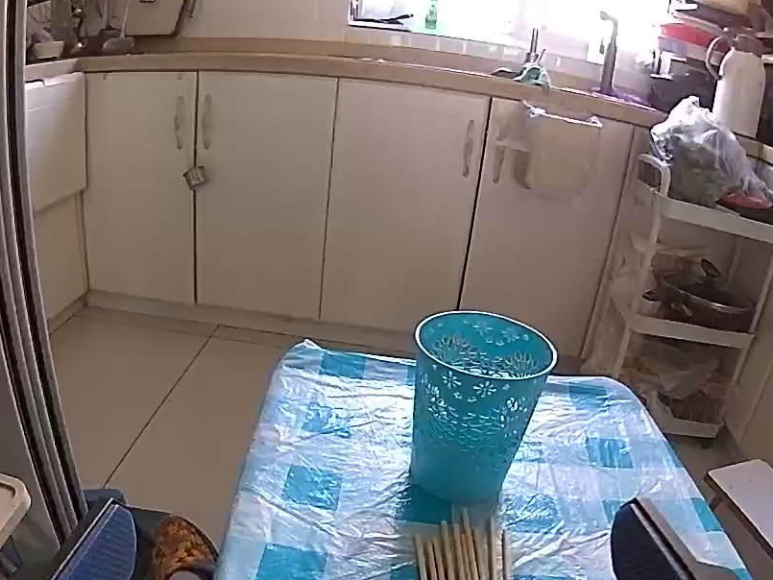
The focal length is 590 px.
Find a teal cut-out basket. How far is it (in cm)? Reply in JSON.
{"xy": [461, 439], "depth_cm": 53.2}
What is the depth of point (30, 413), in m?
0.49
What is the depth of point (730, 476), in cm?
87.6
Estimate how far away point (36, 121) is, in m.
1.21
